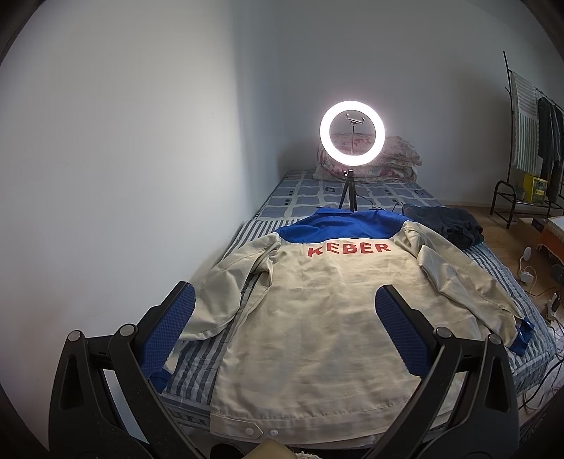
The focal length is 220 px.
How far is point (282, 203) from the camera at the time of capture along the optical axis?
1.127 metres

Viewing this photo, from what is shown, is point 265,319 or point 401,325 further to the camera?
point 265,319

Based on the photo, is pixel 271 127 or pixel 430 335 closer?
pixel 430 335

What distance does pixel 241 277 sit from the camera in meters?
0.530

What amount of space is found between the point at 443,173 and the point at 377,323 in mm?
1990

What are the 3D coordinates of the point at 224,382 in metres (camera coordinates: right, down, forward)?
(-0.103, 0.281, 0.306)

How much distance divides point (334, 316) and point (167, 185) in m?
0.476

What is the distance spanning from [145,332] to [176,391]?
375 mm

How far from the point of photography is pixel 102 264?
0.274 m

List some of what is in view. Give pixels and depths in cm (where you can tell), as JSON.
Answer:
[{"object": "lit ring light", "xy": [353, 136]}, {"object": "large beige jacket", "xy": [317, 318], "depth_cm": 43.5}, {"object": "striped bed", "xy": [197, 367], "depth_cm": 33.8}]

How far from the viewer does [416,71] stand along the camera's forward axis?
1306 millimetres

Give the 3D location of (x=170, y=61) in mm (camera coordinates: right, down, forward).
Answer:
(-275, -401, 372)

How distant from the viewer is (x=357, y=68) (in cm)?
142.6

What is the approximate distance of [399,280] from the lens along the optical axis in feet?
1.645

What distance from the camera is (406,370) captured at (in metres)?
0.282

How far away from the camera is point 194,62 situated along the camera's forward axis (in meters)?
0.467

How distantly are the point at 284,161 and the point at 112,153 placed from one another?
153.2 centimetres

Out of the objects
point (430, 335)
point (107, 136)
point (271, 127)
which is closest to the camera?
point (430, 335)
